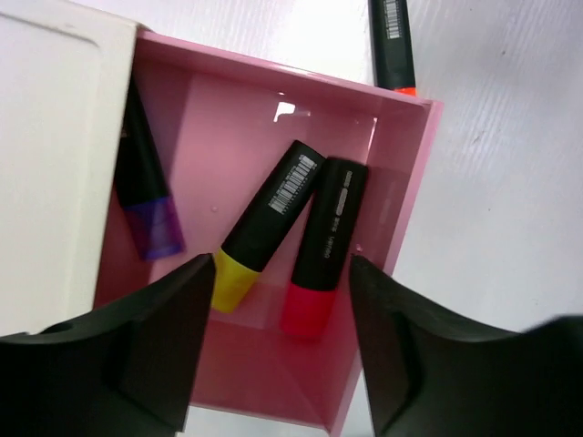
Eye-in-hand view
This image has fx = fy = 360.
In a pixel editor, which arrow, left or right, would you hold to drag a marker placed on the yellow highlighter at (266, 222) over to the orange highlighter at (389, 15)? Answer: Right.
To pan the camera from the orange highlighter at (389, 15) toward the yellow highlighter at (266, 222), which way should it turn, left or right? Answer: Left.
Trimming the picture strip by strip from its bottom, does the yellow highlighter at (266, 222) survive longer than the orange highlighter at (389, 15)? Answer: No.
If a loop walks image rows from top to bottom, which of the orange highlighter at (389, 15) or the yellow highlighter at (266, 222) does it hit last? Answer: The yellow highlighter.
